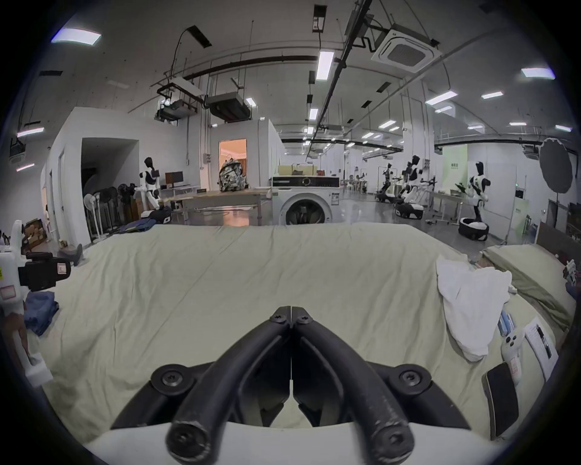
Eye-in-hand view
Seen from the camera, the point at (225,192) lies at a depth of 4 feet.
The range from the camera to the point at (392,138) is 21 feet.
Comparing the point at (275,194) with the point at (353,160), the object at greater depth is the point at (353,160).
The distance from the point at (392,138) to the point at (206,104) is 25 feet.
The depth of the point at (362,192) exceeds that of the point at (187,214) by 17 feet.
